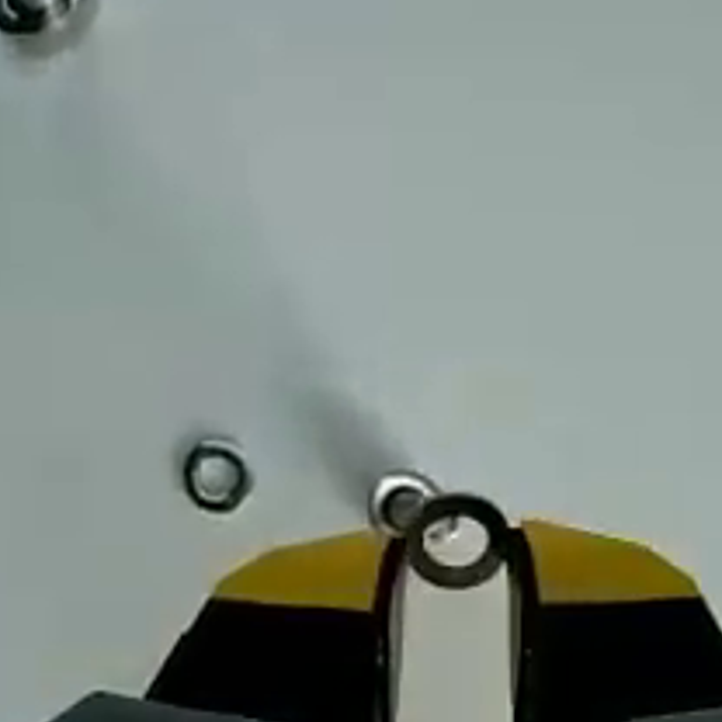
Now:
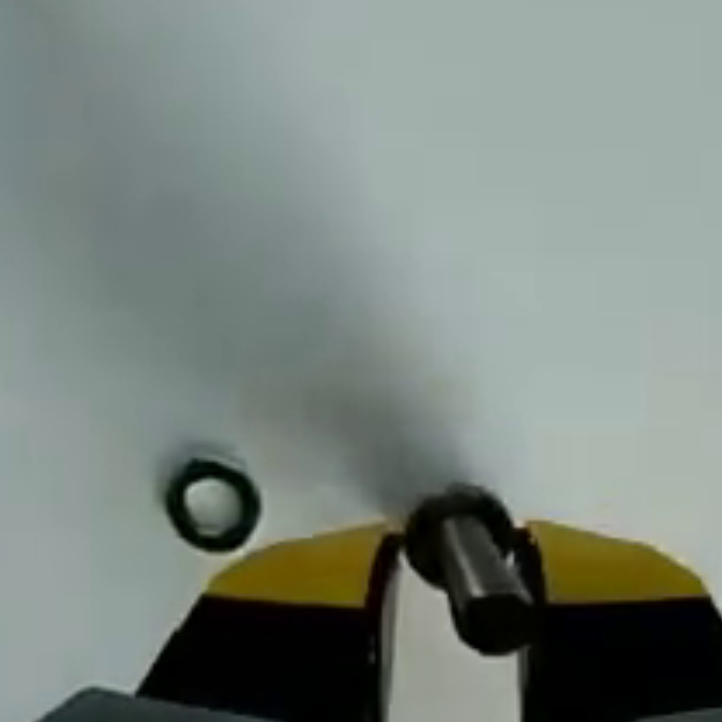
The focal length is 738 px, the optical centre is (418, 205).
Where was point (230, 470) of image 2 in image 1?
[232, 453]
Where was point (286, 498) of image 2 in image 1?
[279, 473]
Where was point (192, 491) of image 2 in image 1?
[201, 466]
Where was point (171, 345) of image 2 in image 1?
[189, 364]
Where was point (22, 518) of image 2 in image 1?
[69, 499]
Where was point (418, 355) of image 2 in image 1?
[367, 369]
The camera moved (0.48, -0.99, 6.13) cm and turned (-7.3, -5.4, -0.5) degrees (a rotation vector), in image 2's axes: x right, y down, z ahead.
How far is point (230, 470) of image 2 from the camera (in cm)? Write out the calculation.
Match in image 1: (232, 453)
Lens distortion: too large to triangulate
Depth by eye ≈ 13.2 cm
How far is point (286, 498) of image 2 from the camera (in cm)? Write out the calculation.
Match in image 1: (279, 473)
Lens distortion: too large to triangulate
Depth by eye ≈ 13.2 cm
